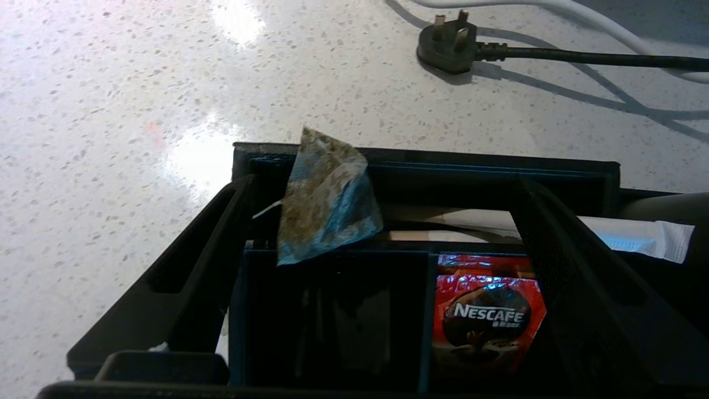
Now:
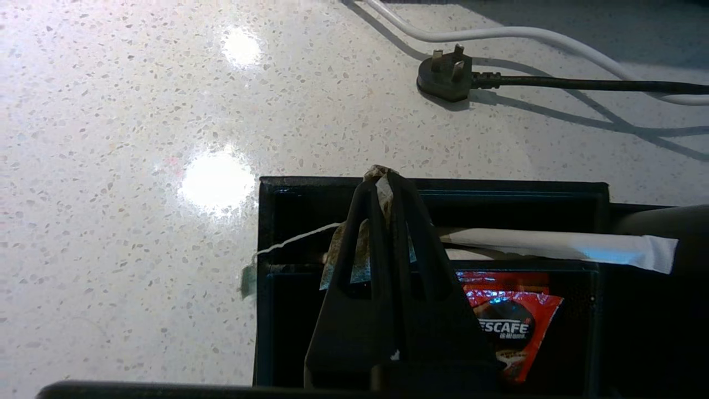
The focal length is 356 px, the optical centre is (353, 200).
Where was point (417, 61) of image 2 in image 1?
[418, 29]
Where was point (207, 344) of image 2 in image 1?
hidden
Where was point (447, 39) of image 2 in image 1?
[451, 5]
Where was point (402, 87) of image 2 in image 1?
[400, 57]
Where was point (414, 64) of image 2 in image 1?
[414, 32]
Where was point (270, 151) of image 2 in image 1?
[256, 121]
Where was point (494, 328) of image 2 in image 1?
[487, 316]
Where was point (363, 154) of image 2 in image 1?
[356, 128]
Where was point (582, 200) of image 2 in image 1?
[590, 180]
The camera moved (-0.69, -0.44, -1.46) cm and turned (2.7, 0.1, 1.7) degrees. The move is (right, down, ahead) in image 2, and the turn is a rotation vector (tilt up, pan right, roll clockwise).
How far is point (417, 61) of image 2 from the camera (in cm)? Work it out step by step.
Match in image 1: (418, 29)
Lens distortion: small
Without the rotation = (418, 29) rotated by (-2.7, -0.1, -1.7) degrees = (411, 47)
Parallax in y = 47 - 61 = -14 px
Pixels from centre = 47 - 200 = -153 px
Depth = (focal length * move down - pixels from centre * move ahead) / parallax = (356 * (-0.44) - (-153) * (-1.46)) / (-14) = (-156.64 - 223.38) / (-14) = -380.02 / (-14) = 27.1 cm
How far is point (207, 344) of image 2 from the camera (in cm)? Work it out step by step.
Match in image 1: hidden, so can't triangulate
Depth by eye ~ 21.6 cm
